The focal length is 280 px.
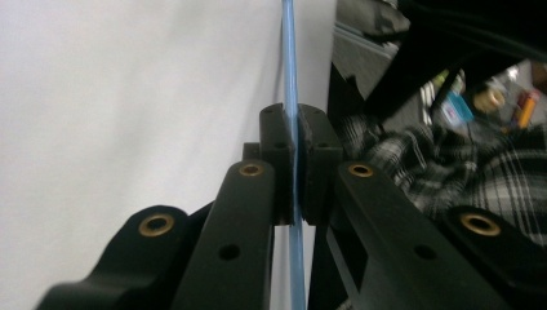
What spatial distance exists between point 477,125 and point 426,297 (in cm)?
172.9

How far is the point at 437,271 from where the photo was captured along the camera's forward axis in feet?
0.158

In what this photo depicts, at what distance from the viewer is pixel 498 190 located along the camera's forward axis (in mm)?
261

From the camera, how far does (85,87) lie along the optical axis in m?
0.205

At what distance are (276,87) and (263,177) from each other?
0.201m

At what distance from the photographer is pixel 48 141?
0.603 ft

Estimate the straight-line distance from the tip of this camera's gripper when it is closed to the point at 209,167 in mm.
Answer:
121

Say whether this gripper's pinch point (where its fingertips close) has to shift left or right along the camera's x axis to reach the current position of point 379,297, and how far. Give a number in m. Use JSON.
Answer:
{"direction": "right", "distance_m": 0.017}

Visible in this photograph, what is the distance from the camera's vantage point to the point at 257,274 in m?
0.049

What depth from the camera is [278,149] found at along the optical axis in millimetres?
90

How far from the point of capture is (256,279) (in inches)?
1.89

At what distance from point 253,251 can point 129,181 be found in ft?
0.551

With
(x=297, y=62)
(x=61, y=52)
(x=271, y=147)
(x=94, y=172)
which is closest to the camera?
(x=271, y=147)

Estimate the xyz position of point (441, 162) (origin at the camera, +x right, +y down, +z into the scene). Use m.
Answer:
(0.199, 0.008, 0.329)

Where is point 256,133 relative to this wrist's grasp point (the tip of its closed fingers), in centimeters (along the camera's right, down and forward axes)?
(-2.0, -1.4, 13.2)

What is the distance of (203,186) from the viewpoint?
0.683 feet

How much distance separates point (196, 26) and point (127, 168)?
147 mm

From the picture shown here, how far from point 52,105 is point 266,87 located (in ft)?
0.540

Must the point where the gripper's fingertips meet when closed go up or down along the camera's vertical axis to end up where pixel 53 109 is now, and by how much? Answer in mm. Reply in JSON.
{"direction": "up", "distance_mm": 27}

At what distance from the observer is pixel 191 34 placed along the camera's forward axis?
25.4 cm

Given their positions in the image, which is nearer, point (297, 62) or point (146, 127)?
point (146, 127)

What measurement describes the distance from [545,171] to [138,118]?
0.353 meters

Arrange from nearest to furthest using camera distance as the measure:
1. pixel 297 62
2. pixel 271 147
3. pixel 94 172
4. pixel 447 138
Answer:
1. pixel 271 147
2. pixel 94 172
3. pixel 297 62
4. pixel 447 138

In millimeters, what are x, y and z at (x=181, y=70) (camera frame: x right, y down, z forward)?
(-78, -72, 237)

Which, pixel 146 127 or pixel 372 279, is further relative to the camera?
pixel 146 127

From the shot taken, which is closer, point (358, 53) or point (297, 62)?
point (297, 62)

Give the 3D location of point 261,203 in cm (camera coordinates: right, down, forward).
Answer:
(-0.3, 1.2, 6.7)
